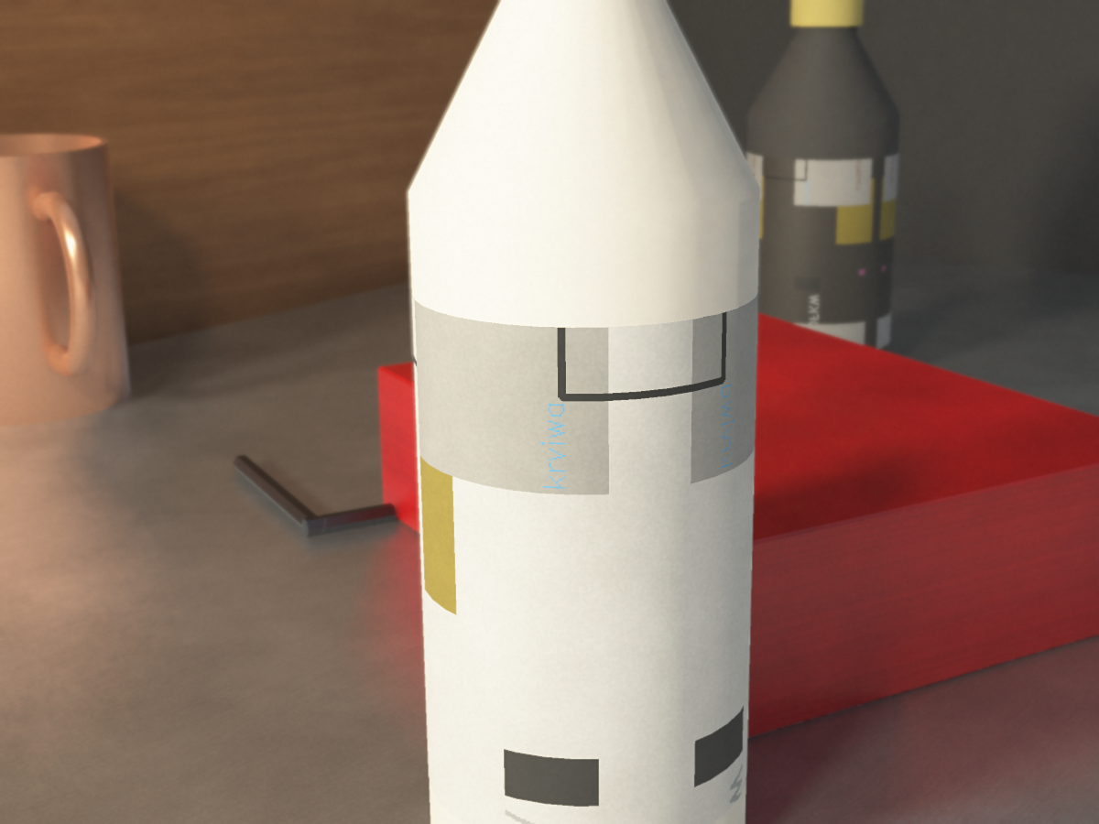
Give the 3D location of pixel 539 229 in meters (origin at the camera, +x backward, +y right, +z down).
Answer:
(-0.283, -0.002, -0.032)

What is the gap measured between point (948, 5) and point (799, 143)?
330 mm

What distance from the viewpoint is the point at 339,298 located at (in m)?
0.895

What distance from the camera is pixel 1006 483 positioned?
0.415 m

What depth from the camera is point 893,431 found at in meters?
0.461

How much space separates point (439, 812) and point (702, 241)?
13.3 centimetres

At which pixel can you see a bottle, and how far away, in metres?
[826,179], 0.675 metres

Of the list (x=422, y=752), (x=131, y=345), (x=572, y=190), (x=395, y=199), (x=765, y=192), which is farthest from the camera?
(x=395, y=199)

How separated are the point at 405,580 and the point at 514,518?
19.9 cm

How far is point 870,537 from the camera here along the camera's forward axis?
0.395m

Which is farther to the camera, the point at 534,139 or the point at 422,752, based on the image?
the point at 422,752

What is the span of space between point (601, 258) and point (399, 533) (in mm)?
265

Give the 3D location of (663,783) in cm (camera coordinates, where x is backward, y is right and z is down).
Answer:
(-31.5, 2.2, 7.2)

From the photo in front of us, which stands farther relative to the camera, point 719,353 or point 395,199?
point 395,199

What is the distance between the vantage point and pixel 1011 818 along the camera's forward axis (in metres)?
0.354

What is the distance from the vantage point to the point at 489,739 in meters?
0.315

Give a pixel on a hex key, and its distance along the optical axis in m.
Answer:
(307,515), 0.533 m

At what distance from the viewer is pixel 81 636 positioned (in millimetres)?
455

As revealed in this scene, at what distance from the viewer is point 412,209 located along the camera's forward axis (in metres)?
0.305
